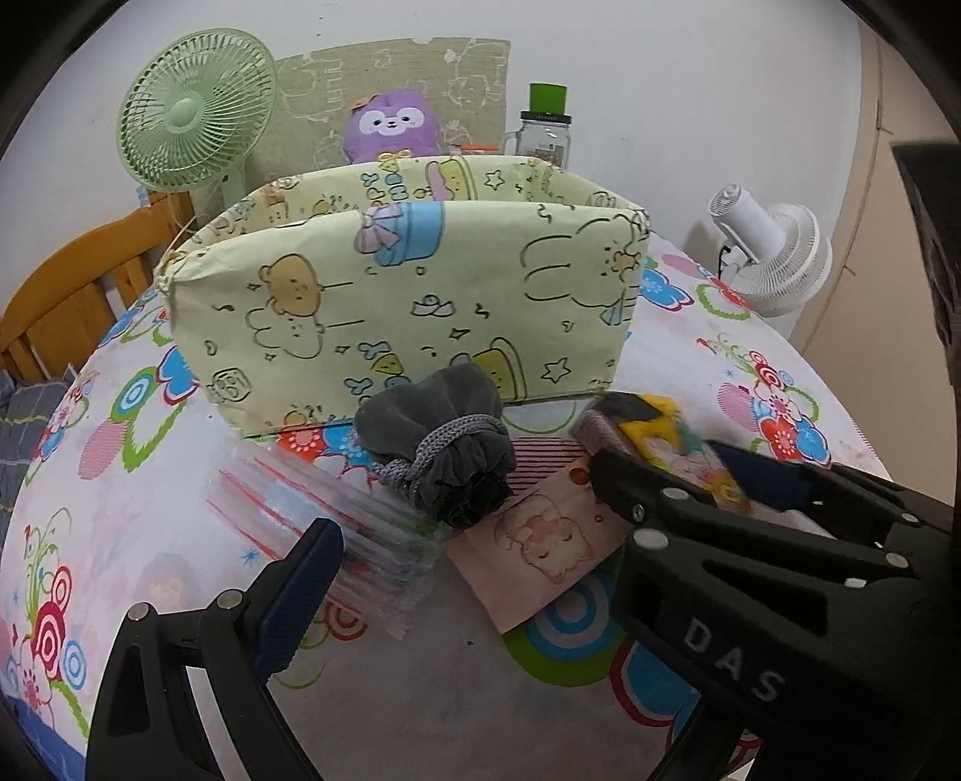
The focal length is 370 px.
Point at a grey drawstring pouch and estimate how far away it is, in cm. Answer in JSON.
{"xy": [438, 440], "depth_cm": 11.4}
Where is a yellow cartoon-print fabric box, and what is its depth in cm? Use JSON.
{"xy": [338, 286], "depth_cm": 11.1}
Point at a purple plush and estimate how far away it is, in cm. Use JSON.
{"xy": [398, 120], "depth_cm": 37.2}
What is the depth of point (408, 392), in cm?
13.3
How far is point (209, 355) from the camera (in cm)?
11.7
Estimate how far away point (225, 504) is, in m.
0.136
